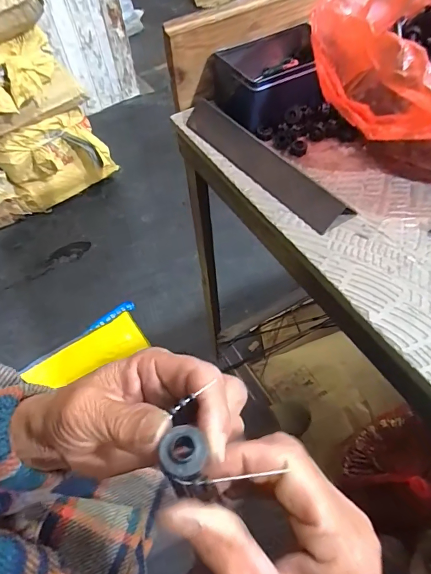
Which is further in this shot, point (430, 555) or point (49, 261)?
point (49, 261)

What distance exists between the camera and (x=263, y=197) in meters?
0.409

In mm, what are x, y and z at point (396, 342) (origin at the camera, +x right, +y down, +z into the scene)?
(147, 45, 305)

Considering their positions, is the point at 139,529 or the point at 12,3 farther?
the point at 12,3

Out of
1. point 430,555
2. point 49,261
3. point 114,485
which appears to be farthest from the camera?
point 49,261

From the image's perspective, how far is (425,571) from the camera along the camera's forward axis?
798 millimetres

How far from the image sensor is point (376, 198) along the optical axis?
40.5 cm

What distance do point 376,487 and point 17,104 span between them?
1568 mm

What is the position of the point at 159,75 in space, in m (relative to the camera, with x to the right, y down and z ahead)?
(-0.321, -1.211, 2.191)

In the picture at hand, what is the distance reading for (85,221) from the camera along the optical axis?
1632 millimetres

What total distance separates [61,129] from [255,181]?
4.494ft

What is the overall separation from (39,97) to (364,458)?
153.2cm

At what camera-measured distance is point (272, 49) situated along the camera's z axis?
0.512 m

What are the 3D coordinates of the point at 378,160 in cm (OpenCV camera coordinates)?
(18.7, -14.5, 43.8)

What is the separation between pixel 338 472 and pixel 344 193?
2.331 ft

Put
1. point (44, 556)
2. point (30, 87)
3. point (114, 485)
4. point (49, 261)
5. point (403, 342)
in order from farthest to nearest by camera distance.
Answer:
point (49, 261)
point (30, 87)
point (114, 485)
point (403, 342)
point (44, 556)

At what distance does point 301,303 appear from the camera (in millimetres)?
1220

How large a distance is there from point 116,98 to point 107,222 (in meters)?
0.947

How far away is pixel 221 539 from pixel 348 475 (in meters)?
0.846

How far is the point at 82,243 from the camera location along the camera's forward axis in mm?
1559

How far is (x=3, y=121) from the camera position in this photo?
4.544ft

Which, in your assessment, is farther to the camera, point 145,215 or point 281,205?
point 145,215

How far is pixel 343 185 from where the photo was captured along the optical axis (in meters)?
0.416
